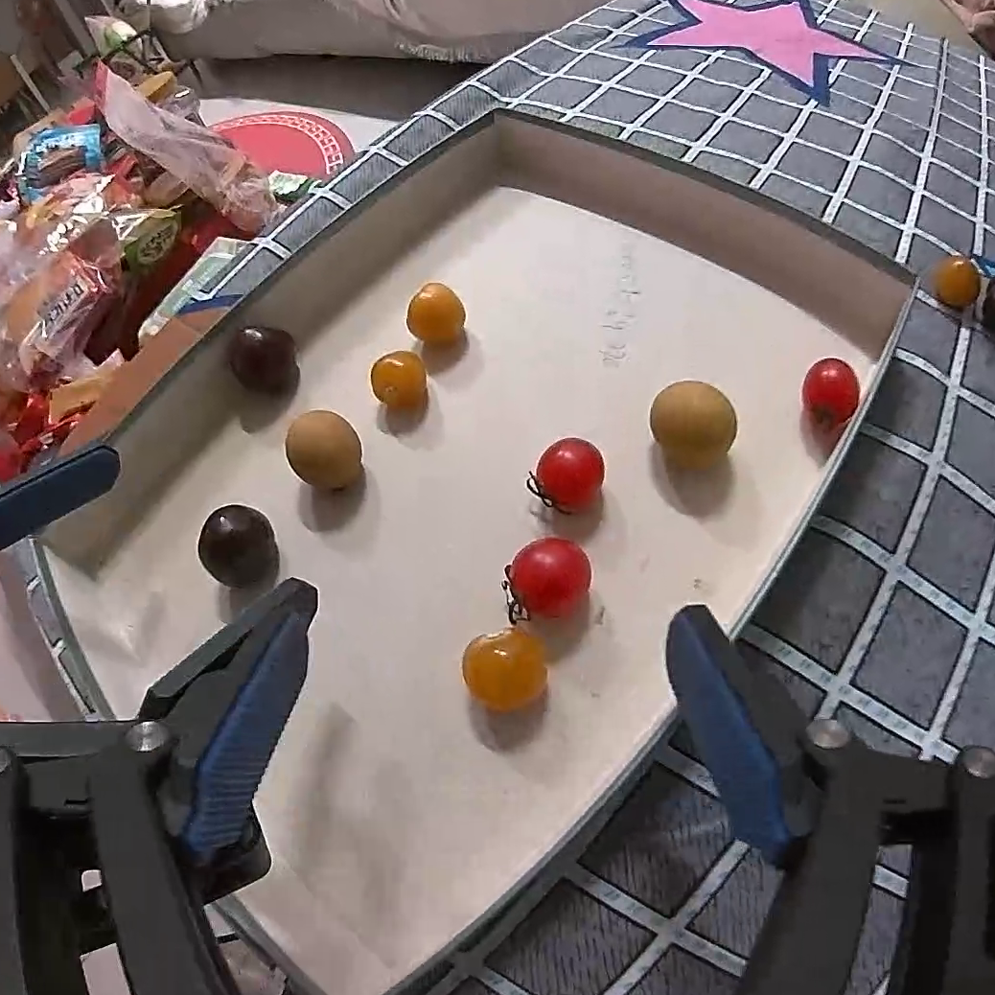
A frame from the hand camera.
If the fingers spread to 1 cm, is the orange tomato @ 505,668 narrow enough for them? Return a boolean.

false

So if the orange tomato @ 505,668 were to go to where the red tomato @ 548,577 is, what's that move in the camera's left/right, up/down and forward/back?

1.2 cm to the right; 2.3 cm up; 0.8 cm forward

